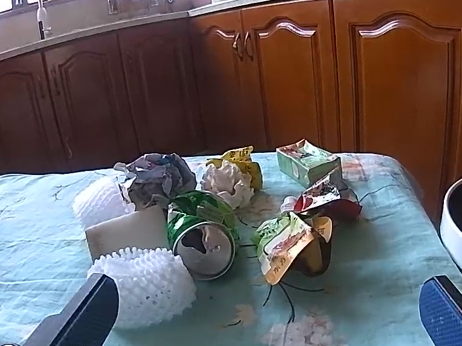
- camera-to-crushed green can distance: 30.2 cm
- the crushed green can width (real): 6.0 cm
